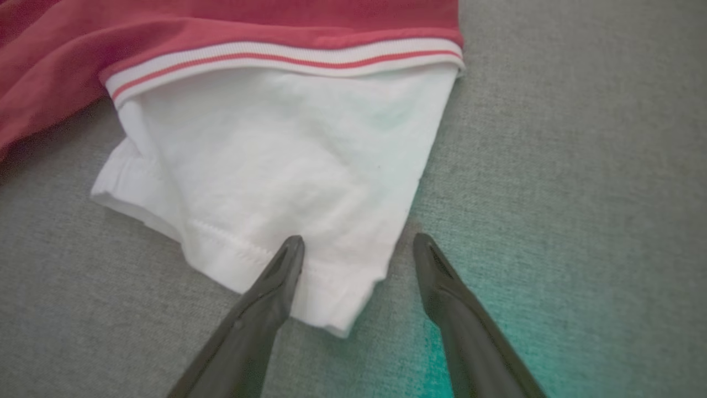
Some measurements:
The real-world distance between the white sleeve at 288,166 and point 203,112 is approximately 44 mm.
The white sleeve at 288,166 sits 108 mm from the camera.
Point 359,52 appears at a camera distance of 119 mm.
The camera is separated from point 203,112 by 113 mm.
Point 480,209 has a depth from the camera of 105 mm.
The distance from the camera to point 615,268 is 97 mm.
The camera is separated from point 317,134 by 111 mm.
